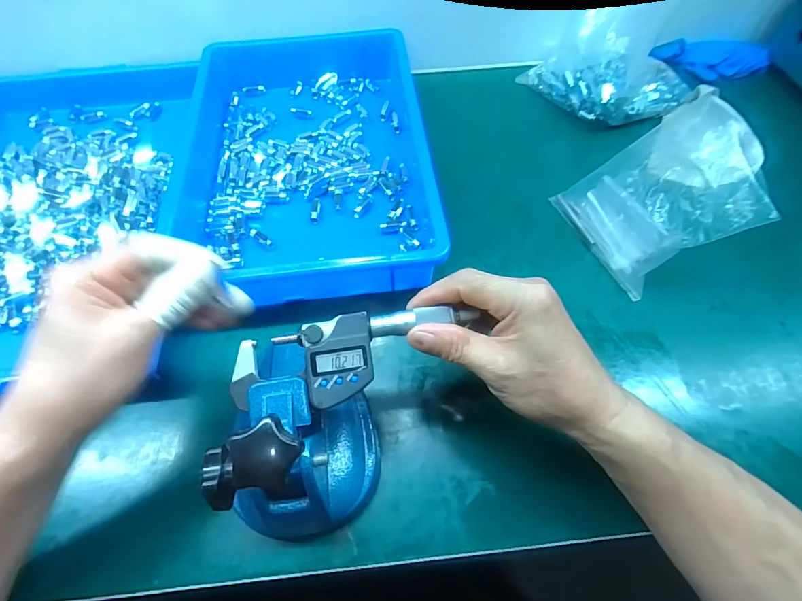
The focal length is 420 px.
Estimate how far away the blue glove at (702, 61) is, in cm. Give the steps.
Edges: (650, 55), (770, 57)
Real size ≈ 16.0 cm
Size in the image = √((770 − 650)² + (57 − 55)²) = 120 px
Distance from the camera = focal length × real size ÷ size in the image = 420 × 16.0 ÷ 120 = 56.0 cm
